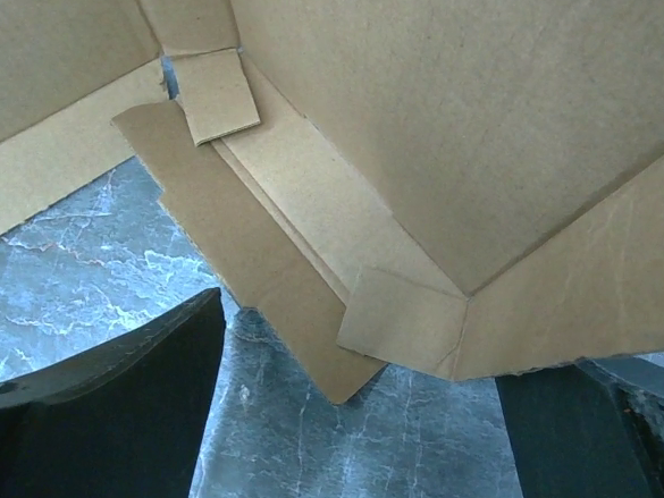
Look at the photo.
Operator: Compute the depth of the point at [366, 288] in camera coordinates.
A) 16.2 cm B) 7.1 cm C) 4.7 cm D) 10.7 cm
Robot: A)
Operator: How far away from the viewer does the point at [206, 168] sit?
A) 34.1 cm B) 18.1 cm
Robot: B)
Operator: Between the point at [42, 131] and the point at [637, 421], which is nearer the lens?
A) the point at [637, 421] B) the point at [42, 131]
Robot: A)
Operator: Tell me the distance from the viewpoint to the point at [507, 79].
A) 9.1 cm B) 6.5 cm C) 12.7 cm
Robot: A)
Operator: What distance is there between the point at [206, 168] and the point at [402, 118]?
A) 14.3 cm B) 8.3 cm
Robot: B)
Operator: Quick one: the point at [402, 118] or the point at [234, 141], which is farther out from the camera?
A) the point at [234, 141] B) the point at [402, 118]
Robot: A)
